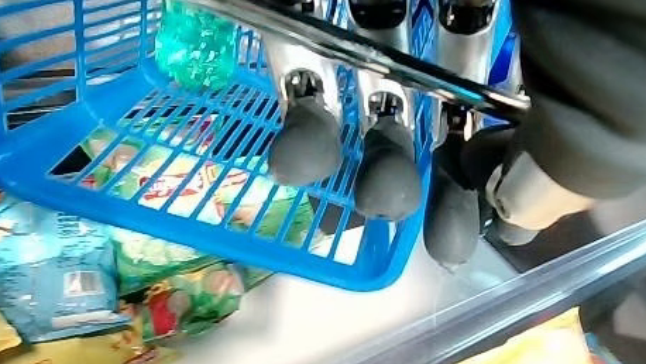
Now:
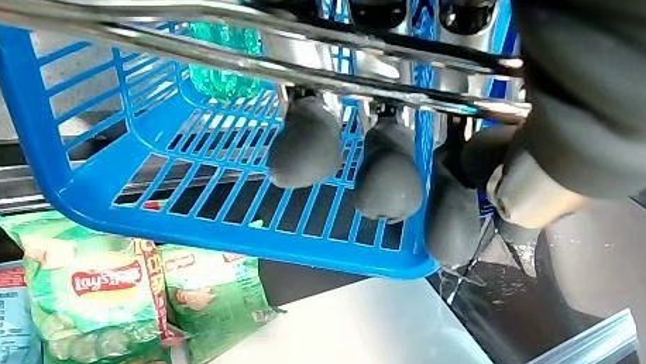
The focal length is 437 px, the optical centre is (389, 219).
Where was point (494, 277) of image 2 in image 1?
hidden
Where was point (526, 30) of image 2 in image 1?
on the gripper
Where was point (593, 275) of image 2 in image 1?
[627, 200]
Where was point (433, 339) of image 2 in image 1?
[471, 266]
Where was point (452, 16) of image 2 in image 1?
on the gripper
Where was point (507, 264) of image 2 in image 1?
hidden
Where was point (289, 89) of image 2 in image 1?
on the gripper
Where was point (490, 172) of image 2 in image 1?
on the gripper
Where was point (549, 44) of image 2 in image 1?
on the gripper
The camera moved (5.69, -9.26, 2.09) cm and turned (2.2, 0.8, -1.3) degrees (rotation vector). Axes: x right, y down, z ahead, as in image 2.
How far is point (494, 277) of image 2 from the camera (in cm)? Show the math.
Same point in image 1: hidden, so can't triangulate
Estimated depth ≈ 98.8 cm
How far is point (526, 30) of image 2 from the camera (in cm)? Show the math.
Same point in image 1: it moves with the camera, so can't triangulate
Estimated depth ≈ 6.5 cm
